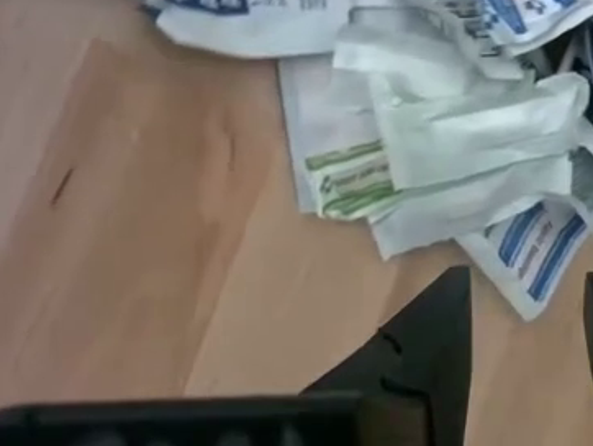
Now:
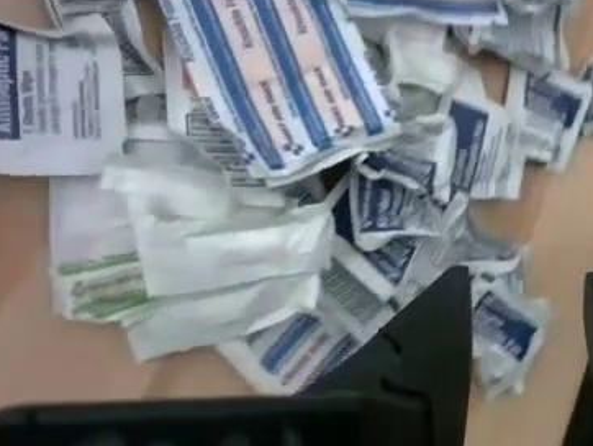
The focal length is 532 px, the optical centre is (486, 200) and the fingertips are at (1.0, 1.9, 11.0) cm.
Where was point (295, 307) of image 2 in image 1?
[537, 194]
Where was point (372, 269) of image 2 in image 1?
out of view
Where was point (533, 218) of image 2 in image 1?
out of view
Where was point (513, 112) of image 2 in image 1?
out of view
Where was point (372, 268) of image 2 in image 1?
out of view
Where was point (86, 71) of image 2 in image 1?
out of view
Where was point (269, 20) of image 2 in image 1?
out of view
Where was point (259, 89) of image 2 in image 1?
out of view
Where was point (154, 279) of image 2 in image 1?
[400, 170]
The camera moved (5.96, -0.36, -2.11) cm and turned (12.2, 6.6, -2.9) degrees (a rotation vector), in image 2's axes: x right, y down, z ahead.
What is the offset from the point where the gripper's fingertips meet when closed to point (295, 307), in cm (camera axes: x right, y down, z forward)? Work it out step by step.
Match in image 1: (537, 194)
Lens distortion: small
Corrected for the turn = (537, 194) rotated by (-12.2, -6.6, 2.9) degrees = (473, 310)
Parallax in x = 473 - 295 = 178 px
Pixels from centre = 473 - 486 = -13 px
Depth = (focal length × move right - pixels from centre × move ahead) / parallax = (532 × 5.96 - (-13) × (-2.11)) / 178 = (3170.72 - 27.43) / 178 = 3143.29 / 178 = 17.7 cm
Right of the camera = (x - centre x) × depth / focal length = (295 - 486) × 17.7 / 532 = -6.4 cm
Down from the camera = (y - centre y) × depth / focal length = (307 - 200) × 17.7 / 532 = 3.6 cm
Offset = (right, down, depth) - fingertips = (-6.4, 3.6, 17.7) - (1.0, 1.9, 11.0) = (-7.4, 1.7, 6.7) cm
If I closed now, would that point be between the fingertips? no
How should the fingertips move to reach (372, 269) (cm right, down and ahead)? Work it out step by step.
Match in image 1: out of view, so can't triangulate
Depth by eye ≈ 18.9 cm
Right of the camera = (x - centre x) × depth / focal length = (372 - 486) × 18.9 / 532 = -4.0 cm
Down from the camera = (y - centre y) × depth / focal length = (269 - 200) × 18.9 / 532 = 2.5 cm
Offset = (right, down, depth) - fingertips = (-4.0, 2.5, 18.9) - (1.0, 1.9, 11.0) = (-5.0, 0.6, 7.9) cm
If I closed now, would that point be between the fingertips? no
